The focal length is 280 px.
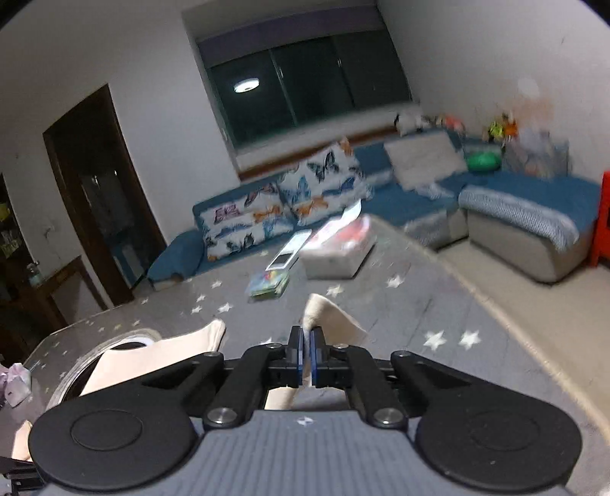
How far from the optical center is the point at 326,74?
99.92 inches

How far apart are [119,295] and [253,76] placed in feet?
8.59

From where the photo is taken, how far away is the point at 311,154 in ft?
7.89

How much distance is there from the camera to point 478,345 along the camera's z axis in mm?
232

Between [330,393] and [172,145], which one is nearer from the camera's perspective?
[330,393]

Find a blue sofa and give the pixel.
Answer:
(515, 206)

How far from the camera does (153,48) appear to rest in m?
1.62

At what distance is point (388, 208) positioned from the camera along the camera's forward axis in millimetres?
1696

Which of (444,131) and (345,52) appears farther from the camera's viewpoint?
(345,52)

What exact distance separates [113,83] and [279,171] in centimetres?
173.4

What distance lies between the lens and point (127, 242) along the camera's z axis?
3242 millimetres

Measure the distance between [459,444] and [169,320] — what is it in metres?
0.56

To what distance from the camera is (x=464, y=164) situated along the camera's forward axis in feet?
6.12

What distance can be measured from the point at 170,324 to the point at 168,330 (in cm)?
2.1

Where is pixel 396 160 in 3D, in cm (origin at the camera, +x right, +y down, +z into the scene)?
(71.6, -79.8, 202.0)

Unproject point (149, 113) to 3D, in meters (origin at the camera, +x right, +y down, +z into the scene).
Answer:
(-1.264, -1.225, 1.832)

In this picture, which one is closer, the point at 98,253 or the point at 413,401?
the point at 413,401

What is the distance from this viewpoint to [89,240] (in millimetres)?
2130
